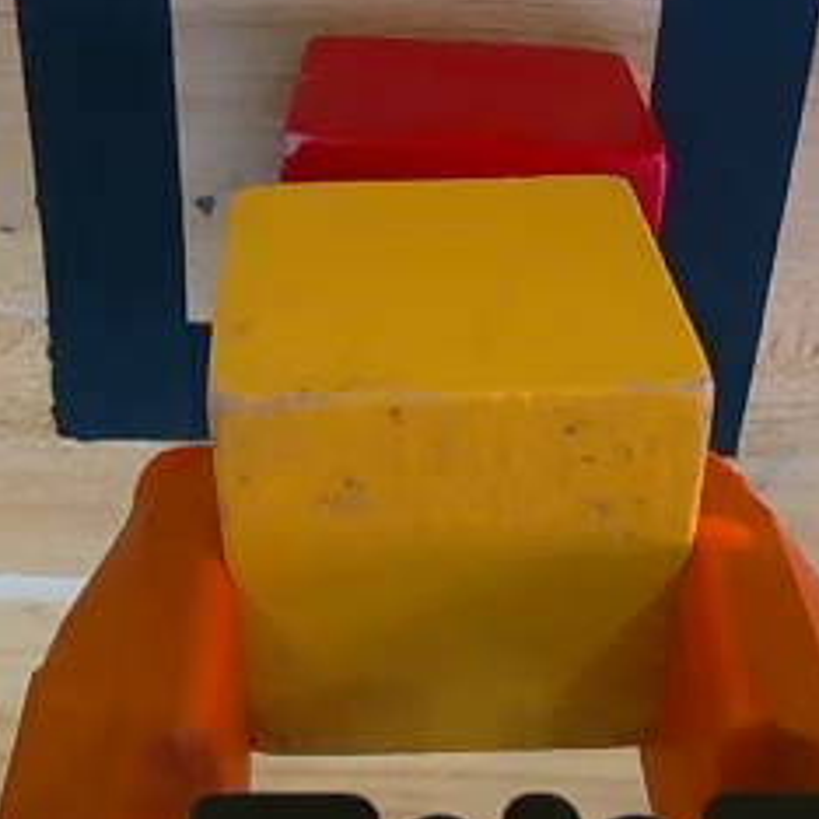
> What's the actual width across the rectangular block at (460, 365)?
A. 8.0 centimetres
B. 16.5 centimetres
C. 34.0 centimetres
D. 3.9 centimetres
D
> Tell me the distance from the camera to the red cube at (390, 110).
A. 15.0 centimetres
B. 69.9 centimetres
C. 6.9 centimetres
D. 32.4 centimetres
A
